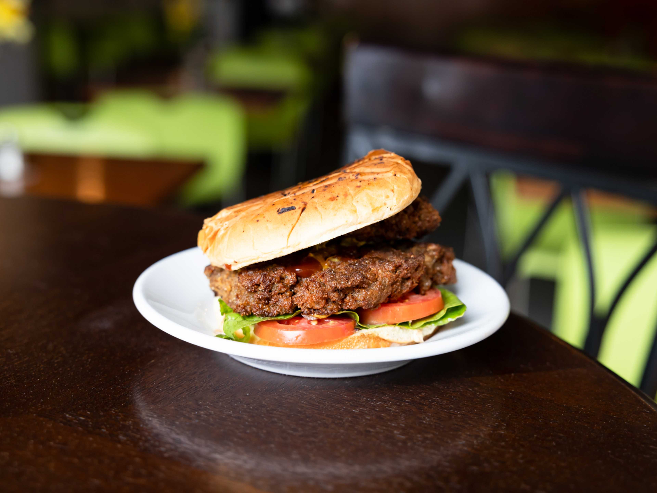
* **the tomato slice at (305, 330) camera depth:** 0.467 m
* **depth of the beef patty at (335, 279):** 0.470 m
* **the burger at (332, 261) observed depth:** 0.489 m
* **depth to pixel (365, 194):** 0.464 m
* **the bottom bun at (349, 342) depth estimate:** 0.476 m
